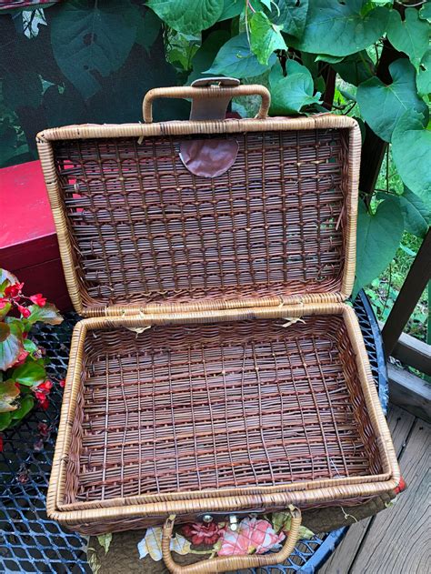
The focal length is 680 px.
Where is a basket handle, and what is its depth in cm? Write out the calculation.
Position in the image: (208, 97)
Edges: (143, 102), (269, 95)
Span in the image = sqrt((269 - 143)^2 + (102 - 95)^2) = 126 px
True span ≈ 14.9 cm
Depth = focal length * true span / span in the image = 680 * 14.9 / 126 = 80.4 cm
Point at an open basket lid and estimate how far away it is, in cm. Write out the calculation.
Position in the image: (204, 206)
Edges: (54, 212), (356, 201)
Span in the image = sqrt((356 - 54)^2 + (212 - 201)^2) = 302 px
True span ≈ 40.7 cm
Depth = focal length * true span / span in the image = 680 * 40.7 / 302 = 91.6 cm
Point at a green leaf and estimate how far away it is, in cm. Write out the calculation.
Position in the image: (376, 240)
Edges: (354, 297), (389, 198)
Span in the image = sqrt((389 - 354)^2 + (297 - 198)^2) = 105 px
True span ≈ 14.7 cm
Depth = focal length * true span / span in the image = 680 * 14.7 / 105 = 95.2 cm
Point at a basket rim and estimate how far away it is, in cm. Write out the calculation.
Position in the image: (222, 494)
Edges: (55, 450), (385, 423)
Span in the image = sqrt((385 - 55)^2 + (450 - 423)^2) = 331 px
True span ≈ 37.2 cm
Depth = focal length * true span / span in the image = 680 * 37.2 / 331 = 76.4 cm
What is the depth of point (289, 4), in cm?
84.2
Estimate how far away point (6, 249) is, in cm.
91.3
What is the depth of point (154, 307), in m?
0.953
